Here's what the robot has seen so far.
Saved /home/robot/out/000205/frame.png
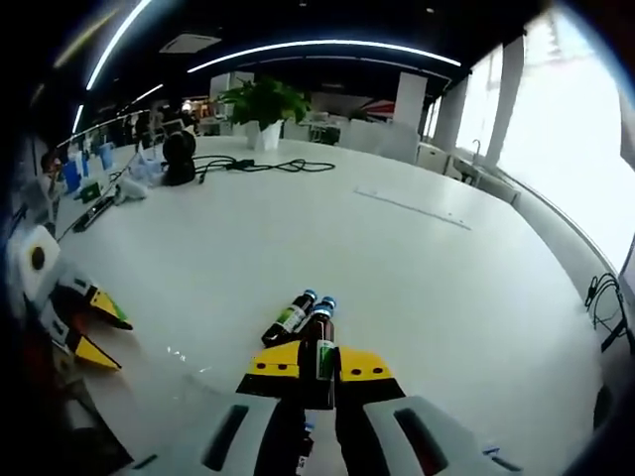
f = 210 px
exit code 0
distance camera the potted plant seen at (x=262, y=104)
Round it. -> 62 centimetres from the camera.
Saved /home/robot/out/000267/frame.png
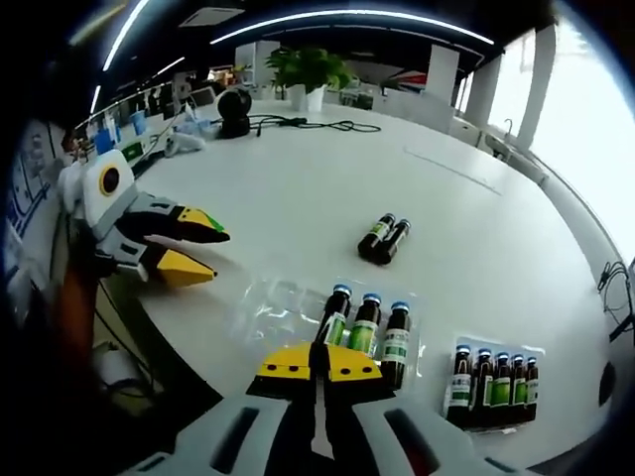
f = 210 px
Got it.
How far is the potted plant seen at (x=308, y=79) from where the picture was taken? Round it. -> Estimated at 63 centimetres.
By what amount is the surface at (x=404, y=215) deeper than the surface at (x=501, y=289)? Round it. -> by 8 centimetres
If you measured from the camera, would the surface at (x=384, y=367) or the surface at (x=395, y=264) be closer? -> That's the surface at (x=384, y=367).
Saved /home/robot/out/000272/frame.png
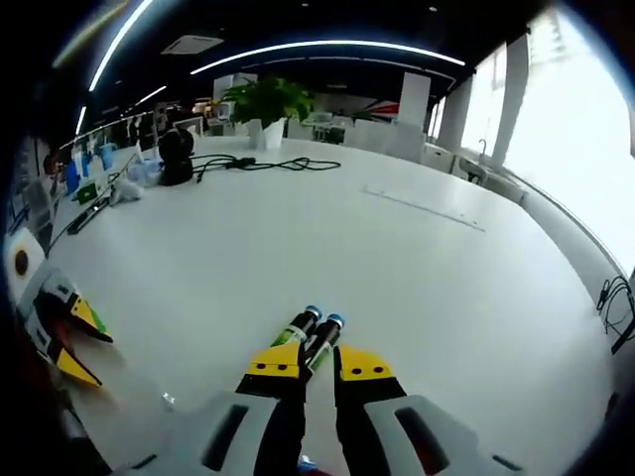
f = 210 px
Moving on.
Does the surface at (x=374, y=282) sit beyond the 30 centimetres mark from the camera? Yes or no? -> No.
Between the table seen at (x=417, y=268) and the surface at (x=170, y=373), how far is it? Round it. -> They're about 28 centimetres apart.
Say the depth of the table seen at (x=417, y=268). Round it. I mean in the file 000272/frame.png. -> Close to 24 centimetres.
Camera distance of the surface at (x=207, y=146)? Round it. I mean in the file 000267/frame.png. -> Depth: 43 centimetres.
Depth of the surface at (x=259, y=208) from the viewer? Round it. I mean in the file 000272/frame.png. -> The depth is 33 centimetres.
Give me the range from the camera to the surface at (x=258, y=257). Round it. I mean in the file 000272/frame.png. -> 23 centimetres, roughly.
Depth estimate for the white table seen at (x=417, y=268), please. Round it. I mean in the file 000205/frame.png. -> That's 27 centimetres.
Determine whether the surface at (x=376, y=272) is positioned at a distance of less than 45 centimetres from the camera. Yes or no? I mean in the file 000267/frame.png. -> Yes.
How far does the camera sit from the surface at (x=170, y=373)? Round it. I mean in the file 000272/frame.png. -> It's about 10 centimetres away.
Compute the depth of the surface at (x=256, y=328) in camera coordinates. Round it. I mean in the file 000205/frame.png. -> Its depth is about 17 centimetres.
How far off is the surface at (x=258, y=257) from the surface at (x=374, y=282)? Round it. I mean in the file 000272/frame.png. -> About 13 centimetres apart.
